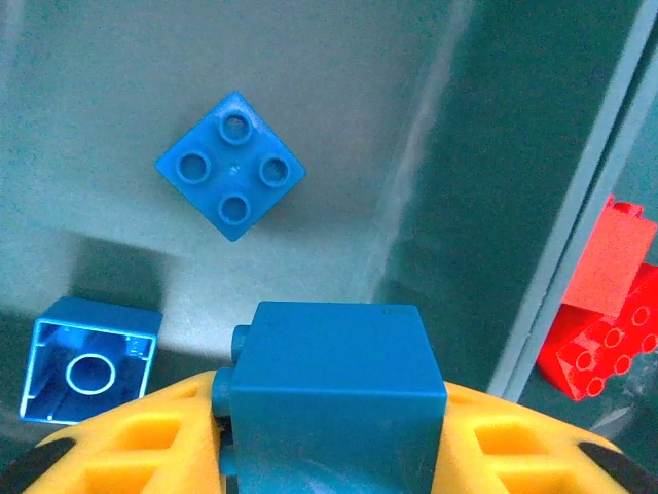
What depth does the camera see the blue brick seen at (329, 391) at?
6.8 centimetres.
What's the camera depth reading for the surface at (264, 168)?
12.0 centimetres.
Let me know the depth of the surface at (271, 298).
15.1 centimetres.
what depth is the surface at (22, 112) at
11.6 centimetres.
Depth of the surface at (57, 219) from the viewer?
12.6 centimetres.
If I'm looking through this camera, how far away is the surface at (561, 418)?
20.4 centimetres.
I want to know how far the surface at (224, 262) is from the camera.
14.4 centimetres.
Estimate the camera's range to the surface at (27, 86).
11.5 centimetres.
